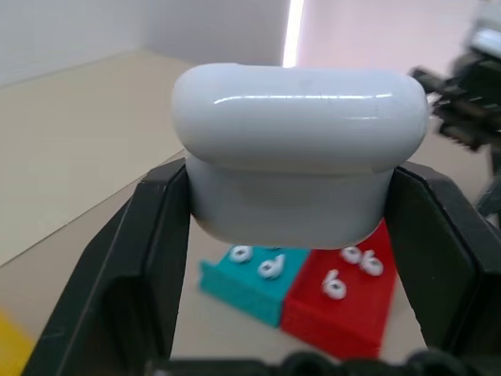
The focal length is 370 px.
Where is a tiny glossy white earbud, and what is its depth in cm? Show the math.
Location: (332, 286)
Edge pixels: (326, 275), (340, 299)
Size in pixels = √((340 − 326)² + (299 − 275)²) = 28 px
Physical size ≈ 2.2 cm
Distance = focal length × physical size ÷ size in pixels = 370 × 2.2 ÷ 28 = 29.1 cm
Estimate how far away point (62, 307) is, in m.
0.060
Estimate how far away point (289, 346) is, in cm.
26.4
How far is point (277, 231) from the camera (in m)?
0.094
